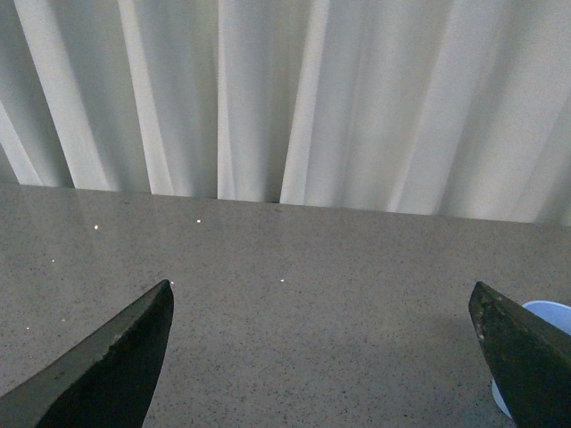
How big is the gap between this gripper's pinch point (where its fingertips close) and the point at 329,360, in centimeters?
32.0

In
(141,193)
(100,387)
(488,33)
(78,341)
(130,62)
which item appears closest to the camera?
(100,387)

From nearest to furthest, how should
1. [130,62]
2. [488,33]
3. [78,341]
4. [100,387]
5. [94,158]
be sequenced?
[100,387]
[78,341]
[488,33]
[130,62]
[94,158]

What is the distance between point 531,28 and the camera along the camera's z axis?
48.6 cm

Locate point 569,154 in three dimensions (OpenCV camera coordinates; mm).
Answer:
(471, -107, 584)

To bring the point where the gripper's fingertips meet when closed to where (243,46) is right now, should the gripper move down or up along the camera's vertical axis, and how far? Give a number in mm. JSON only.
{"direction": "up", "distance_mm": 269}

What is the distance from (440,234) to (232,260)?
0.355 metres

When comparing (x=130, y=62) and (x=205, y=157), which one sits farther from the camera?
(x=205, y=157)

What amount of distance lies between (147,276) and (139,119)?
0.878 ft

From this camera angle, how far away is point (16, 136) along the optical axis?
2.011 feet

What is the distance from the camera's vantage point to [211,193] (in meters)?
0.707

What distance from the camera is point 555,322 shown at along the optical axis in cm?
32.8

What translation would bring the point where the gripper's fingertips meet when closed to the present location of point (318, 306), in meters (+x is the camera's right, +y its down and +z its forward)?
(0.033, 0.090, 0.355)

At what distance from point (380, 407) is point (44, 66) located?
0.659 metres

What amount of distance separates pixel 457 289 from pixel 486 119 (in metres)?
0.285

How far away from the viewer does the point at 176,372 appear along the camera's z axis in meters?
0.370

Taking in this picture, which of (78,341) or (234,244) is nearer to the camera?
(78,341)

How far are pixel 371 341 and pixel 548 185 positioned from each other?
46.1 cm

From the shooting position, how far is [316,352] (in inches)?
15.67

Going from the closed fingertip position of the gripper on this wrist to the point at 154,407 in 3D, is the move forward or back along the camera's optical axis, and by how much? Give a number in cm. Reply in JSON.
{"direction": "forward", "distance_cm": 23.6}

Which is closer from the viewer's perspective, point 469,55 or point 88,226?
point 469,55

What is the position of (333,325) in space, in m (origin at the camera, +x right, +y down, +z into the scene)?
(0.058, 0.128, 0.432)

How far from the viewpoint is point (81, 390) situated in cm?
6.1

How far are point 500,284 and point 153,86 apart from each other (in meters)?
0.590

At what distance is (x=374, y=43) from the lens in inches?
20.47

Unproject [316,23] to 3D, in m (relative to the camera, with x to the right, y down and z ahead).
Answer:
(0.042, -0.263, 0.475)

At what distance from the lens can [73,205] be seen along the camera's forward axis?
64.1 cm
